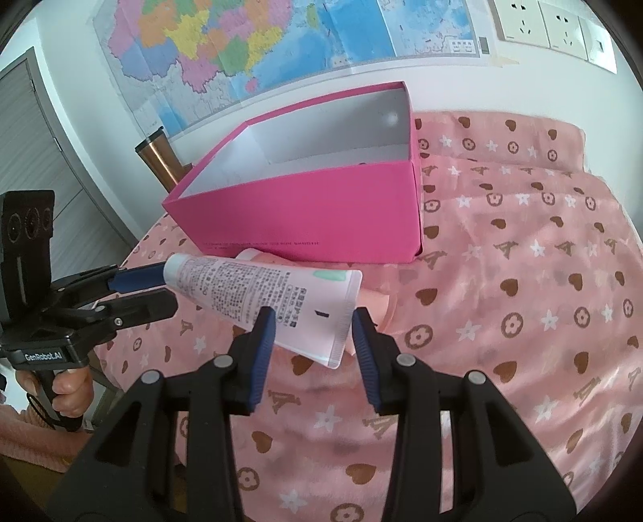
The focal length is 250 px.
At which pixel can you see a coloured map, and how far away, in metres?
[281,40], 0.303 metres

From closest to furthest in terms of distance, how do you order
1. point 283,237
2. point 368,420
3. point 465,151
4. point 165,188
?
1. point 368,420
2. point 283,237
3. point 465,151
4. point 165,188

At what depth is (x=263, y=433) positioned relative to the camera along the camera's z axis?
0.149 meters

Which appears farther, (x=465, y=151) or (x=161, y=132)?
(x=161, y=132)

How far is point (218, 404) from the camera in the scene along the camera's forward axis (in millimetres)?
57

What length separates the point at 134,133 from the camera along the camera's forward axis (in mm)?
627

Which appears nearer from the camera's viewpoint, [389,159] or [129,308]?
[129,308]

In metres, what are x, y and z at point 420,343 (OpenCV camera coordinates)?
(0.081, 0.068, 0.162)

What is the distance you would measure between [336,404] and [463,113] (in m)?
0.399

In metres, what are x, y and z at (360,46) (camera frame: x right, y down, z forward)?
(0.074, -0.315, 0.274)

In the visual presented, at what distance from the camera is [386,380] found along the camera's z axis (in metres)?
0.071

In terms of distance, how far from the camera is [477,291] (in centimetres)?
16.8

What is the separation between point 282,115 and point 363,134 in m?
0.141

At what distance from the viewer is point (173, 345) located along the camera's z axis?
241 mm

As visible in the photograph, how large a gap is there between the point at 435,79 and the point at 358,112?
13.7 cm

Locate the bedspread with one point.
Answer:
(522,321)

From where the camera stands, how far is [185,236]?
1.350 ft

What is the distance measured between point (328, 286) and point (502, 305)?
146mm

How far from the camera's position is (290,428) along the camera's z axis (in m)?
0.146
